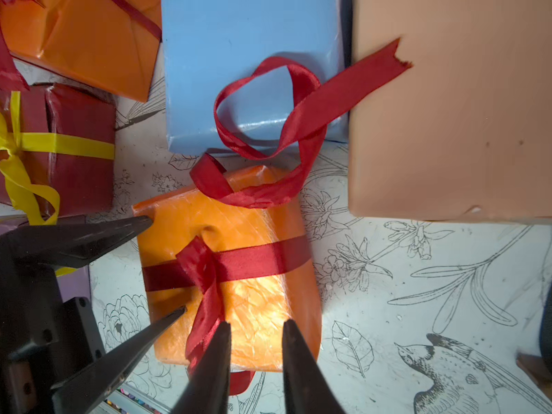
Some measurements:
### Which is nearer to us in this shot, point 121,27 or point 227,77?
point 227,77

### is point 14,178 closer than 0.1 m to the camera
Answer yes or no.
no

### Who is nearer to the camera, point 361,198 or point 456,332?
point 361,198

